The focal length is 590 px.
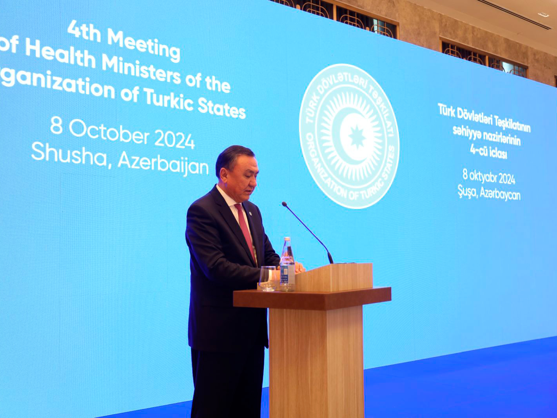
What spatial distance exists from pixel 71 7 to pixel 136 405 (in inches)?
105

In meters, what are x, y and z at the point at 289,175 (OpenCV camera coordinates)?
(0.10, -0.28, 4.95)

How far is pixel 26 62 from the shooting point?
359 centimetres

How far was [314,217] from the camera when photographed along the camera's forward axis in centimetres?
509

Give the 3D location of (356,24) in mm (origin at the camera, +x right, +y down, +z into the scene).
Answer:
(941, -2229, 7076)

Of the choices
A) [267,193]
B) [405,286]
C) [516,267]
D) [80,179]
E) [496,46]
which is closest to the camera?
[80,179]

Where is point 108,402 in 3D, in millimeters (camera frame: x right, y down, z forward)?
(-1099, 1247, 3775)

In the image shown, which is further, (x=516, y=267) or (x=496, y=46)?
(x=496, y=46)

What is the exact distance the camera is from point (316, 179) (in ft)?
16.9

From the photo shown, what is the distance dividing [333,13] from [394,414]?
15.3ft

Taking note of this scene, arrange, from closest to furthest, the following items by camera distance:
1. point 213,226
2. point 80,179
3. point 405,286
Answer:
1. point 213,226
2. point 80,179
3. point 405,286

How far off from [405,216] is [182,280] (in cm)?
262

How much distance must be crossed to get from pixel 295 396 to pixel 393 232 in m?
3.73

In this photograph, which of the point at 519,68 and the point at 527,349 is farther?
the point at 519,68

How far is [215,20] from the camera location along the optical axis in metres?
4.56

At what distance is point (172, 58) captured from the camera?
14.0 ft

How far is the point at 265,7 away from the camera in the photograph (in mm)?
4921

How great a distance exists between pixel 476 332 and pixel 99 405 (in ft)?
14.4

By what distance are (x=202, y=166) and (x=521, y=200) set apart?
15.3 feet

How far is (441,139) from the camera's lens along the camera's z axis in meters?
6.44

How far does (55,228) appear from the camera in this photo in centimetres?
364

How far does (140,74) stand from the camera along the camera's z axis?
4108mm

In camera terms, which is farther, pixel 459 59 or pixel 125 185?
pixel 459 59
